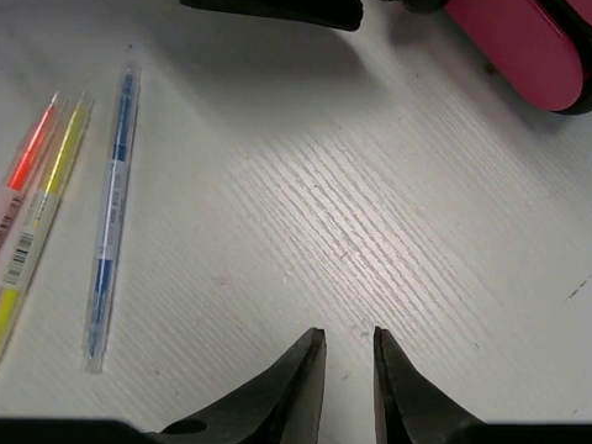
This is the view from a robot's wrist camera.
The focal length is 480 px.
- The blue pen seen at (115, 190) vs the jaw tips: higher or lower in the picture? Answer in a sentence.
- In the picture, the blue pen seen at (115, 190) appears higher than the jaw tips.
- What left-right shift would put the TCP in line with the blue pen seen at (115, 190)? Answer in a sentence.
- Lining my fingers up with the blue pen seen at (115, 190) takes a sideways move of 11.9 centimeters left.
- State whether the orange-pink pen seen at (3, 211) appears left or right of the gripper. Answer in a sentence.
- Relative to the end effector, the orange-pink pen seen at (3, 211) falls on the left.
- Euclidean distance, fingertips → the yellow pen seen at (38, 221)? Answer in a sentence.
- The distance from the fingertips to the yellow pen seen at (38, 221) is 18.0 centimeters.
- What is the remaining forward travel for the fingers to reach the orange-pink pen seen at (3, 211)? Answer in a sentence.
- In the gripper's forward direction, the gap from the tips to the orange-pink pen seen at (3, 211) measures 9.1 centimeters.
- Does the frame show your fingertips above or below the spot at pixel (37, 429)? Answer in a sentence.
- The fingertips appear above the spot at pixel (37, 429) in the frame.
